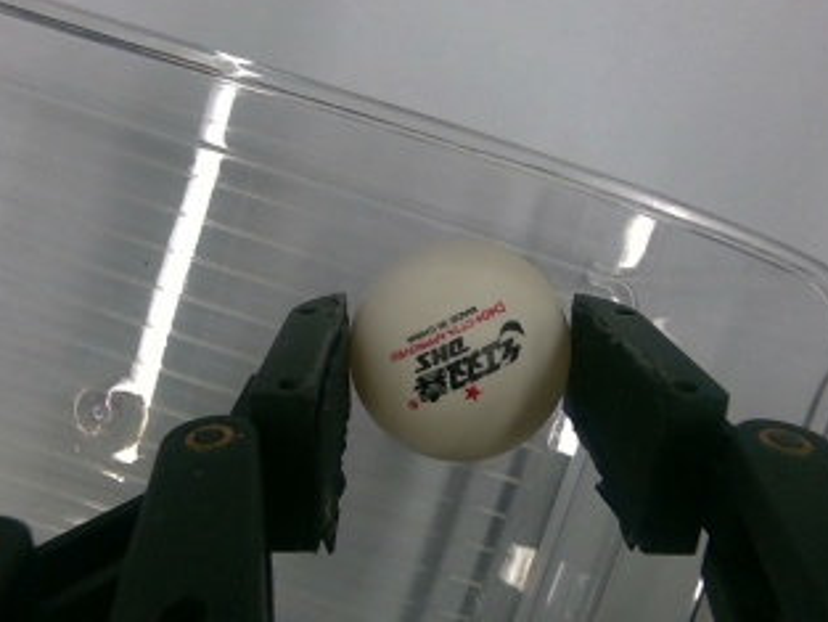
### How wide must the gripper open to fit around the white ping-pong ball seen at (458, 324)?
I'd estimate 3.2 centimeters.

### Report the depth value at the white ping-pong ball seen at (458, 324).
Estimated at 7.6 centimeters.

